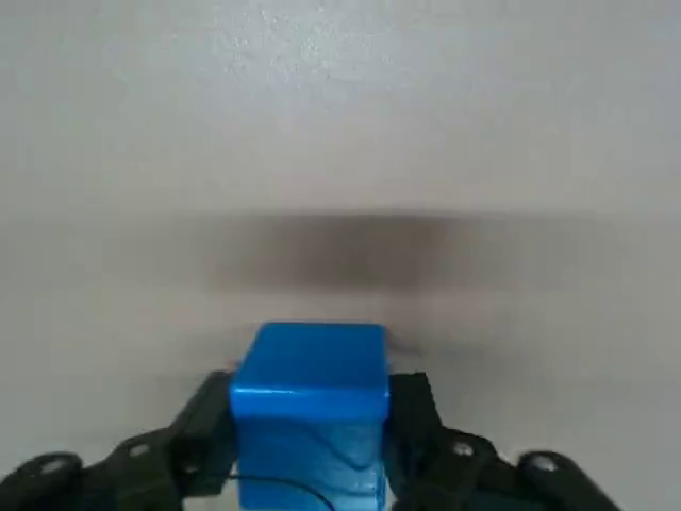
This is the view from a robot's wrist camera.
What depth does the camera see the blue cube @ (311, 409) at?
The range from the camera to the blue cube @ (311, 409) is 12.0 centimetres.
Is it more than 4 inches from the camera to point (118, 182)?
yep
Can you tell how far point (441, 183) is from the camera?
Looking through the camera, point (441, 183) is about 15.2 centimetres away.
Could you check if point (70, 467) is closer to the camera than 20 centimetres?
yep
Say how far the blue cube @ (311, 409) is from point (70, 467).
As the crow flies, the blue cube @ (311, 409) to point (70, 467) is 5.9 centimetres.
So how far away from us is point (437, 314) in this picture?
The z-distance from the camera to point (437, 314) is 16.6 centimetres.
